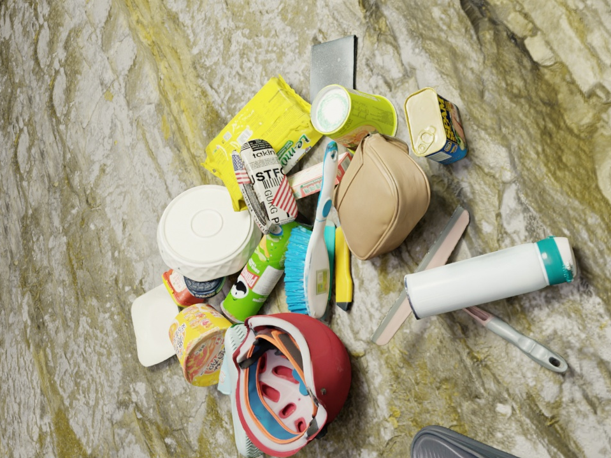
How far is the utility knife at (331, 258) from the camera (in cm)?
104.0
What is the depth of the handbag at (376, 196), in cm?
91.0
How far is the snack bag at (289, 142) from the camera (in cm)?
110.7
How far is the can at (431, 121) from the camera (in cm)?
89.1
